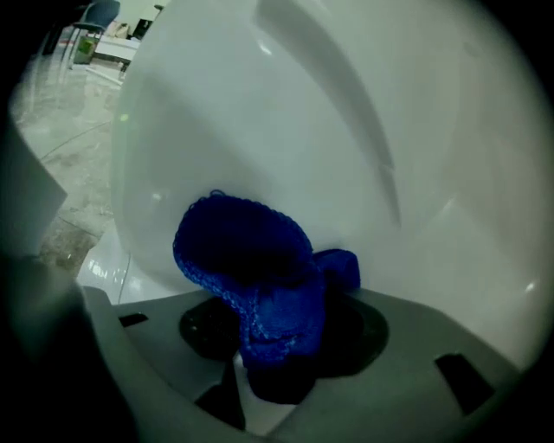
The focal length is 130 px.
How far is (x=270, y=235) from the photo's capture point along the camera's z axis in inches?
3.14

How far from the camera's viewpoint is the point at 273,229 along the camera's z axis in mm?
80

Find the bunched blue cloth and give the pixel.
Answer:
(251, 267)

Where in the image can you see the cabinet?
(364, 129)

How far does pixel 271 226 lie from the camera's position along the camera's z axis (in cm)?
7.9
